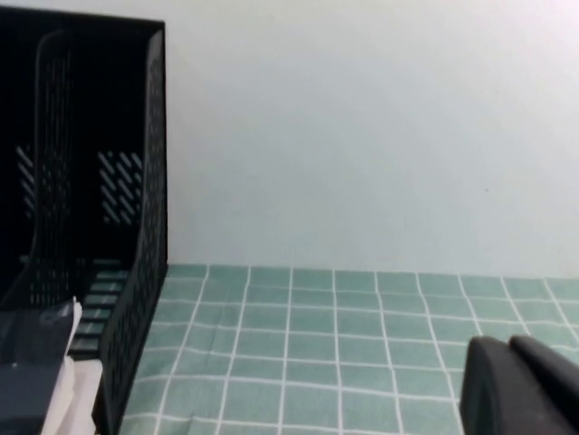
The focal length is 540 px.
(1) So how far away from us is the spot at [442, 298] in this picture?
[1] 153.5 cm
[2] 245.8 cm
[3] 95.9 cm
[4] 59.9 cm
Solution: 4
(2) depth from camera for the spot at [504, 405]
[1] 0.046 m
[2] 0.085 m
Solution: 2
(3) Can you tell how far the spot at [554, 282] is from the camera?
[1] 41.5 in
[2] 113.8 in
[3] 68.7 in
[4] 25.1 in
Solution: 4
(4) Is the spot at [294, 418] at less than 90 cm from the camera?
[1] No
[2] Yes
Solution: 2
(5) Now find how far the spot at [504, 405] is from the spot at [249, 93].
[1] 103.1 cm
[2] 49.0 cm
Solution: 2
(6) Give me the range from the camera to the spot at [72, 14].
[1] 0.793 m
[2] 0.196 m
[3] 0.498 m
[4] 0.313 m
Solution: 3
